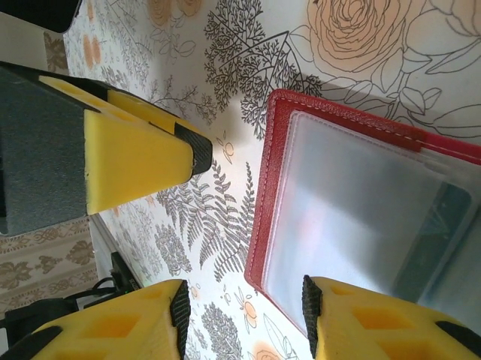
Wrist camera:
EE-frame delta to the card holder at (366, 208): right: 3.9 cm, up: 2.4 cm, forward: 1.1 cm
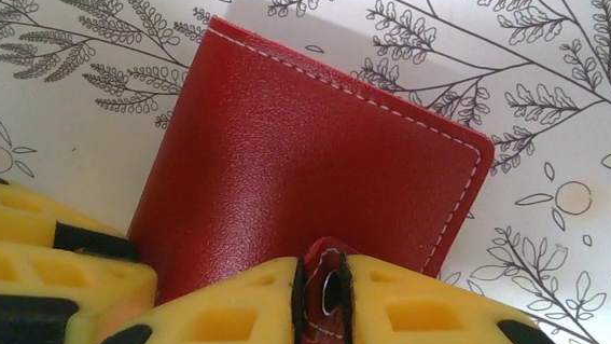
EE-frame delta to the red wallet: left: 0.8 cm, up: 2.3 cm, forward: 1.4 cm
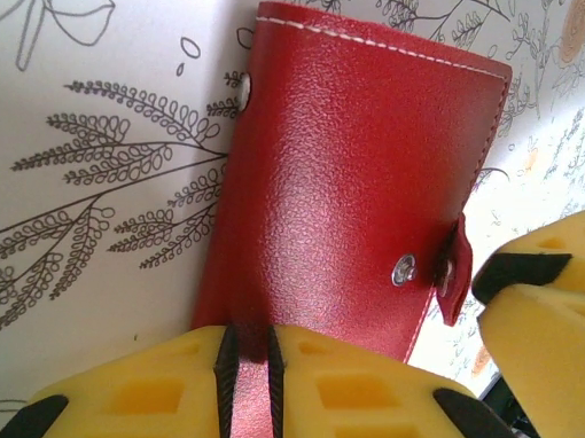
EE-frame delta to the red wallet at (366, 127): right: 2.2 cm, up: 4.4 cm, forward: 1.2 cm
